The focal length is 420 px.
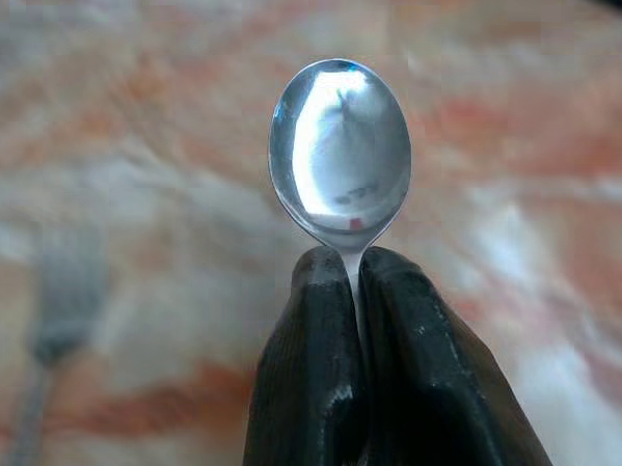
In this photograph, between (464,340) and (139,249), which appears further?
(139,249)

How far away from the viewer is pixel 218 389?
124mm

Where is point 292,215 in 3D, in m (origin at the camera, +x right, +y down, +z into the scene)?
(-0.005, -0.005, 0.115)

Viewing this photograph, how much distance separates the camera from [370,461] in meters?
0.07

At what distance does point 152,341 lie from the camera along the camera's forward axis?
0.447ft

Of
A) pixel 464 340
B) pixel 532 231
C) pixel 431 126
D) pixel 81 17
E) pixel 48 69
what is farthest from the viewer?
pixel 81 17

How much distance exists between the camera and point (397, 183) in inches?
4.67

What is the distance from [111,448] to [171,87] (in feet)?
0.67

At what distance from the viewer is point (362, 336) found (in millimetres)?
77

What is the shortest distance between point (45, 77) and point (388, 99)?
0.26 meters

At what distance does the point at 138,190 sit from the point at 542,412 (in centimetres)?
17.6

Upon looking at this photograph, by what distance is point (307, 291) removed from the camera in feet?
0.24

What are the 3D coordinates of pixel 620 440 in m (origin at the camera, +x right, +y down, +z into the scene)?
(0.081, 0.054, 0.109)

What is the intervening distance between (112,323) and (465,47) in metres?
0.25

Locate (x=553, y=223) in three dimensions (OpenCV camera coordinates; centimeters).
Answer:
(9.4, -0.4, 16.1)

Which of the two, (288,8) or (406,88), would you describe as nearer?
(406,88)

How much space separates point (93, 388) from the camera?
0.414 feet

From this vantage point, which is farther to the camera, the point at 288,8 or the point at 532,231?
the point at 288,8

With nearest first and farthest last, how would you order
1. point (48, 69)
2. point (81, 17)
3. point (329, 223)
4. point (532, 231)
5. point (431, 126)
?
1. point (329, 223)
2. point (532, 231)
3. point (431, 126)
4. point (48, 69)
5. point (81, 17)

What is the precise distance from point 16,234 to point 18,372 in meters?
0.07

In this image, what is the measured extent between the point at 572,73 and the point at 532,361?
18.3 centimetres

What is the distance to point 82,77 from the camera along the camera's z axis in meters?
0.27

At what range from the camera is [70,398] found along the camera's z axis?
12.5 centimetres
